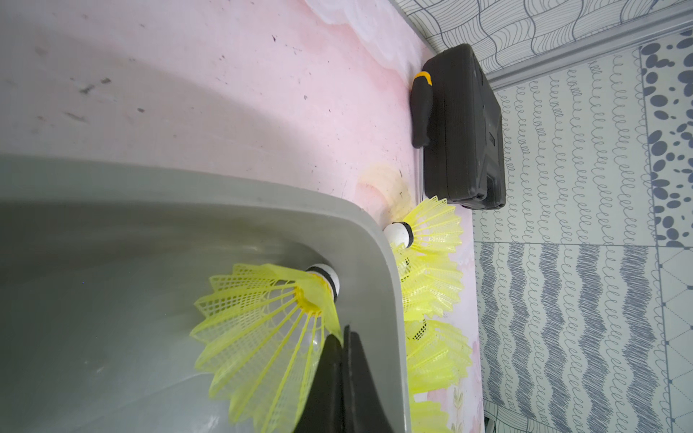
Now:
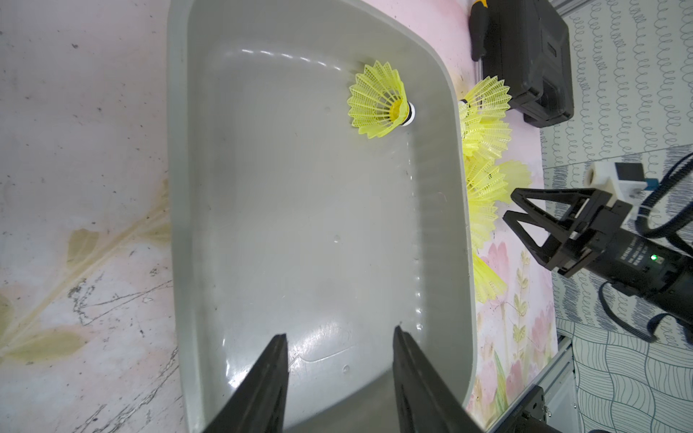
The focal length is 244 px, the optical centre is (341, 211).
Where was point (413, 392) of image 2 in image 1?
on the gripper
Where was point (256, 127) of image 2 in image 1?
out of view
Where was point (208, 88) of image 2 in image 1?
out of view
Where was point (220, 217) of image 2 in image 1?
out of view
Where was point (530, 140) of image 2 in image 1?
[465, 224]
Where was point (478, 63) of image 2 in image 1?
[419, 150]
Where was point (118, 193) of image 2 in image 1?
out of view
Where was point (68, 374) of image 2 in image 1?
out of view
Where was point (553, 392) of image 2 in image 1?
out of view
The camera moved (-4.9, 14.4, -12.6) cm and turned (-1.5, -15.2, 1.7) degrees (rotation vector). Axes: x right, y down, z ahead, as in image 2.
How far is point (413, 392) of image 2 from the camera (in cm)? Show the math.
Match in image 1: it moves with the camera, so can't triangulate
Depth ≈ 7.4 cm
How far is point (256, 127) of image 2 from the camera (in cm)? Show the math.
Match in image 1: out of view, so can't triangulate
Depth ≈ 19.9 cm
